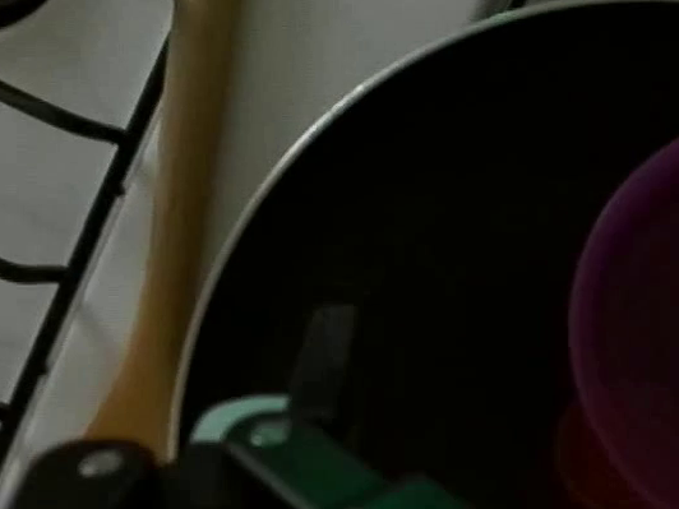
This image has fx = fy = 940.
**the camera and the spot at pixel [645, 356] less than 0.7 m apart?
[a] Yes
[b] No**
a

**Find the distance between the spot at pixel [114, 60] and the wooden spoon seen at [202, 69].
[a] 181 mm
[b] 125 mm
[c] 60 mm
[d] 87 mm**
c

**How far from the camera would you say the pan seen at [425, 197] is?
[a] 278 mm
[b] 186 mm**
a

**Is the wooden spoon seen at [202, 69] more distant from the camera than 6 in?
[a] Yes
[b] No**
a

